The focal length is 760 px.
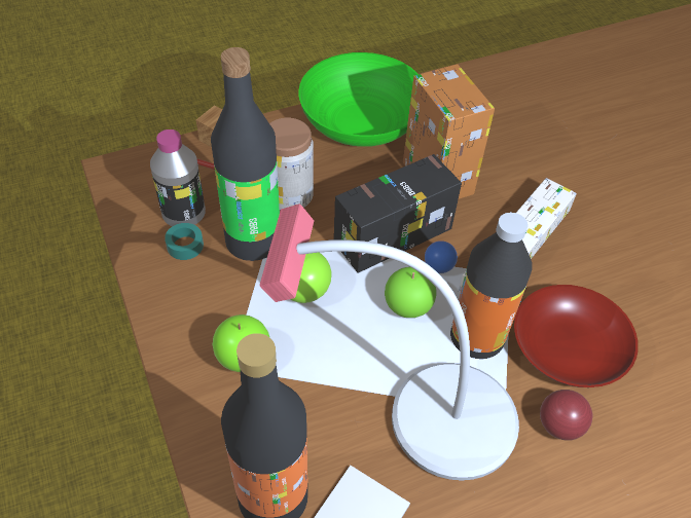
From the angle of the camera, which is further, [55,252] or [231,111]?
[55,252]

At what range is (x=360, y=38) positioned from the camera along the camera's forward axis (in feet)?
8.361

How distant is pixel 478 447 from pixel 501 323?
14.3cm

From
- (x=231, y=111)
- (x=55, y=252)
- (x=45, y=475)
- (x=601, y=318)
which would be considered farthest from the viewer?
(x=55, y=252)

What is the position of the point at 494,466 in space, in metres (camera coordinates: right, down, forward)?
(0.163, 0.227, 0.834)

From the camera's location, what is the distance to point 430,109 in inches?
39.57

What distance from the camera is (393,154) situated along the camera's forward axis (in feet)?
3.792

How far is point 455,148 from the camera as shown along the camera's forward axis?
3.318 feet

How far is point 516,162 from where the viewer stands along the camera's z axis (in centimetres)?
115.3

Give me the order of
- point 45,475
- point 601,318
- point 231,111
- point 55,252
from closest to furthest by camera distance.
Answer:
1. point 231,111
2. point 601,318
3. point 45,475
4. point 55,252

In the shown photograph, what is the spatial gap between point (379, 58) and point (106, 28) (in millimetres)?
1646

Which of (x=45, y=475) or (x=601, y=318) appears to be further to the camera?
(x=45, y=475)

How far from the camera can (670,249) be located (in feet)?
3.468

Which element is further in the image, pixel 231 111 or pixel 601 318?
pixel 601 318

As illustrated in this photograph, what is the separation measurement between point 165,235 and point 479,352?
0.451m

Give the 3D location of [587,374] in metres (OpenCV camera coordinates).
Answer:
(0.291, 0.139, 0.922)

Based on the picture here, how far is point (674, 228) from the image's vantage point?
108.1 centimetres

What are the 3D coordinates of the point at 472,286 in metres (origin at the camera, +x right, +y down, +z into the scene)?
(0.140, 0.030, 0.847)

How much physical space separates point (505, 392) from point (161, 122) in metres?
1.655

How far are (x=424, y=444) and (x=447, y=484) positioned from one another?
1.96 inches

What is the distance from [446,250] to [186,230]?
13.80 inches

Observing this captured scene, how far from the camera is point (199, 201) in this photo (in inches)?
40.90

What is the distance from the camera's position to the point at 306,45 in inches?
99.05
